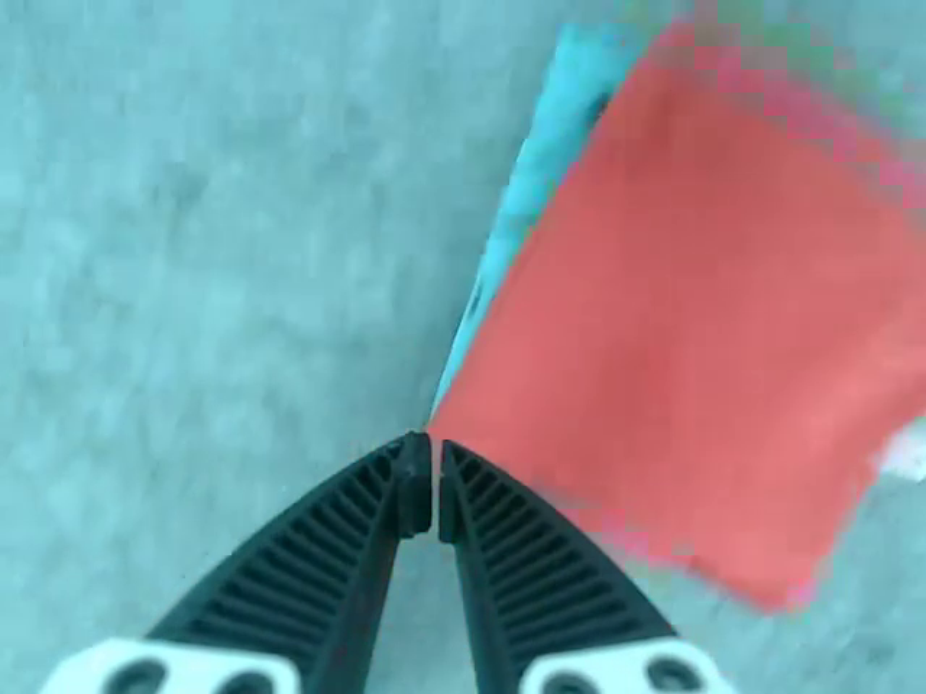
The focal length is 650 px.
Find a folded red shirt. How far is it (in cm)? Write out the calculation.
Pixel: (693, 334)
Edge pixels: (601, 531), (830, 152)
Apparent span = √((830 − 601)² + (531 − 152)²) = 443 px
Actual span ≈ 15.7 cm
Distance from the camera = focal length × actual span / apparent span = 650 × 15.7 / 443 = 23.0 cm
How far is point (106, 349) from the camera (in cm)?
24.4
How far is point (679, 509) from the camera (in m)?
0.237
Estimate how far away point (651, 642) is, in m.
0.079
